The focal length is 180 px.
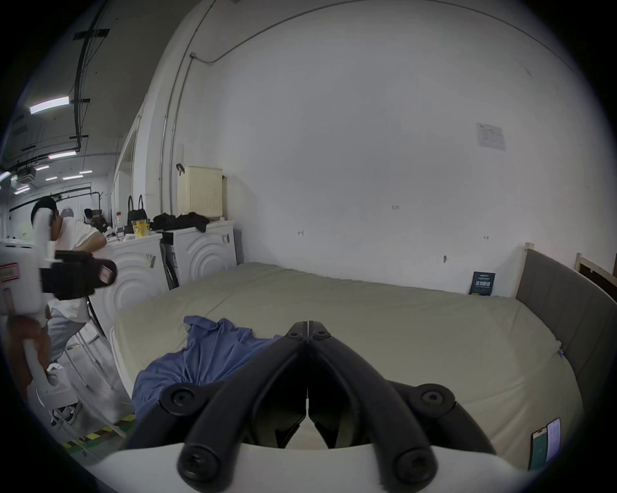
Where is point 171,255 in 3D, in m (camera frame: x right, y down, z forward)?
(-0.927, 0.060, 1.013)

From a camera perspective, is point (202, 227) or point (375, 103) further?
point (202, 227)

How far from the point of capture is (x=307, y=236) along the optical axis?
4.245 ft

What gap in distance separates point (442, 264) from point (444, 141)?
0.743m

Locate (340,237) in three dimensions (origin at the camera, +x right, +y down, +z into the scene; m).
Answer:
(0.211, -0.060, 1.182)

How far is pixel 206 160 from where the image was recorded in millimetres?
1696

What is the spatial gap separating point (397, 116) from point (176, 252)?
1.651 metres

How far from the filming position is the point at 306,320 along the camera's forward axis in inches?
27.62

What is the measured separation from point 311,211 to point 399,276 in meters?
0.722

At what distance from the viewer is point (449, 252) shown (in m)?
0.875

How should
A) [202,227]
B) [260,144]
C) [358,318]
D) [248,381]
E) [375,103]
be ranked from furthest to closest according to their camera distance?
[260,144] → [202,227] → [375,103] → [358,318] → [248,381]

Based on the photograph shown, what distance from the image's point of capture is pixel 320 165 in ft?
3.746

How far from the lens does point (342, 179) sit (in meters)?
1.099

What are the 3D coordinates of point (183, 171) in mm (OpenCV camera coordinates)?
(-1049, -634, 1210)

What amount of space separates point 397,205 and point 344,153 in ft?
1.513

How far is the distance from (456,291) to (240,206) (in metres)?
1.805

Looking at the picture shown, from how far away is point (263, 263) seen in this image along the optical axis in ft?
4.576

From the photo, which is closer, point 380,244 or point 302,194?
point 380,244

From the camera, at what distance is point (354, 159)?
1034 mm

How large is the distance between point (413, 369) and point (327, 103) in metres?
1.503

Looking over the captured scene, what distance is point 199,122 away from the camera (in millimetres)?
1661

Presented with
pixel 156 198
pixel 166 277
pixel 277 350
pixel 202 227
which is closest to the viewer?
pixel 277 350
